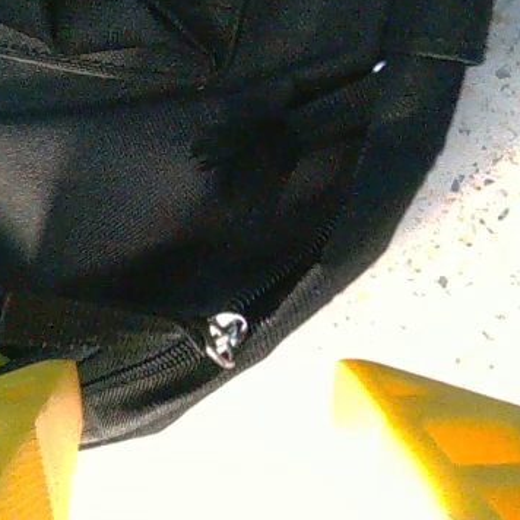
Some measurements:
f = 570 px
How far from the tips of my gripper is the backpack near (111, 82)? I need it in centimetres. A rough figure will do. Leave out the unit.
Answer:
9
